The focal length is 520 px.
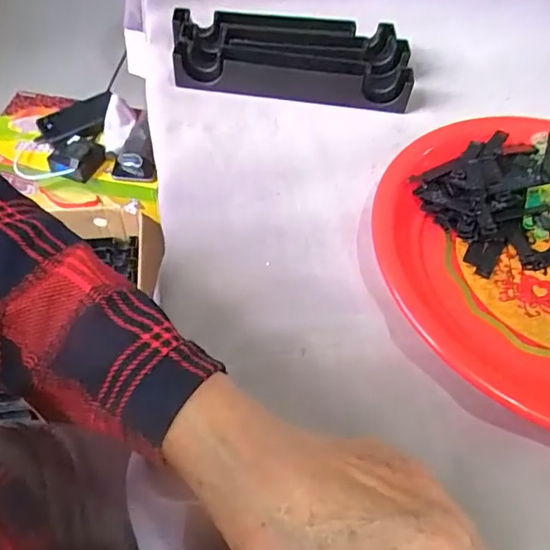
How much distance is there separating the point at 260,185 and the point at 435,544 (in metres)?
0.263

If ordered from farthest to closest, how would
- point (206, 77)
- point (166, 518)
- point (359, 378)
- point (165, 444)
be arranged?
point (206, 77) → point (359, 378) → point (166, 518) → point (165, 444)

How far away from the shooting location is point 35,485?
32.2 cm

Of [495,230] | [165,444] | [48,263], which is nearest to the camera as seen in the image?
[165,444]

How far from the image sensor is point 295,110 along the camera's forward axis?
0.446 metres

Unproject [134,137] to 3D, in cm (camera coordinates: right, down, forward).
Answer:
(-27.2, -26.6, 100.6)

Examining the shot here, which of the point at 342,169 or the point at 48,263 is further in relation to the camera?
the point at 342,169

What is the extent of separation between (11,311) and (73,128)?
35.34 inches

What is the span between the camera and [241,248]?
34.3 centimetres

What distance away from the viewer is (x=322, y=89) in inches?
17.27

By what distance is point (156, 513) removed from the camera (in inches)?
10.70

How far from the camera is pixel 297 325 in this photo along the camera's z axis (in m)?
0.311

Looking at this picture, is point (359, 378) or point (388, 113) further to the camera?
point (388, 113)

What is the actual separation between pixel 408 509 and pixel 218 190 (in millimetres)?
252

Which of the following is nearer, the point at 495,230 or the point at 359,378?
the point at 359,378

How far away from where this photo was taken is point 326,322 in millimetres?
314

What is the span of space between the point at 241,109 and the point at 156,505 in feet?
1.020

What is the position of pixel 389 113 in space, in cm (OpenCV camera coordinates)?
(9.9, -13.9, 44.9)

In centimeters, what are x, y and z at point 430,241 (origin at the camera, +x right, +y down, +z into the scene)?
(10.8, -2.3, 36.1)

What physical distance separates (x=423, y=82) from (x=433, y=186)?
0.166 metres

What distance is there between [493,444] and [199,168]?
262 millimetres

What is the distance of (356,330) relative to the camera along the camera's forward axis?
31.5 cm

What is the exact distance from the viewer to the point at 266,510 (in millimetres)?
167
